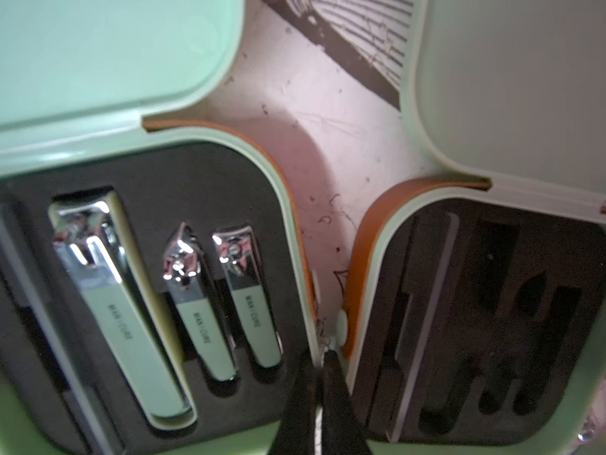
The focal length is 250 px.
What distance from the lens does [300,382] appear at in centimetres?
7.9

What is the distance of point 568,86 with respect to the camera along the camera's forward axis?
8.0 cm

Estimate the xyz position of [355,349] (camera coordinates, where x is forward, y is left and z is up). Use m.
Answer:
(0.093, -0.019, -0.042)

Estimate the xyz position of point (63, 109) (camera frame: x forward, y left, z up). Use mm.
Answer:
(71, 63, 29)

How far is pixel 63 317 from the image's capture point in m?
0.083

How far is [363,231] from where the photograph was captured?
0.093 m

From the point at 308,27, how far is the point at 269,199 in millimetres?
51

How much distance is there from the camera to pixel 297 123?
0.086m

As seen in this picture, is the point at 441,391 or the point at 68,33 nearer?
the point at 68,33

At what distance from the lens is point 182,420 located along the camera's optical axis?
3.85 inches

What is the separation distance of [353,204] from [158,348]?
0.265 ft

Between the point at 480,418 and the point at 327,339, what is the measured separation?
2.94 inches

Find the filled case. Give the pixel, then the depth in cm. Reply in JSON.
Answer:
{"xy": [203, 178], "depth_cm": 7.3}

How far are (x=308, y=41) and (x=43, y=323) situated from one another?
114 mm

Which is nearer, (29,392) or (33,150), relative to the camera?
(33,150)

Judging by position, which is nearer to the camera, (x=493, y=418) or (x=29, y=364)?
(x=29, y=364)

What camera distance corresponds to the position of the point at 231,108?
3.20 inches

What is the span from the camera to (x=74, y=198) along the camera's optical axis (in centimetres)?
7.2
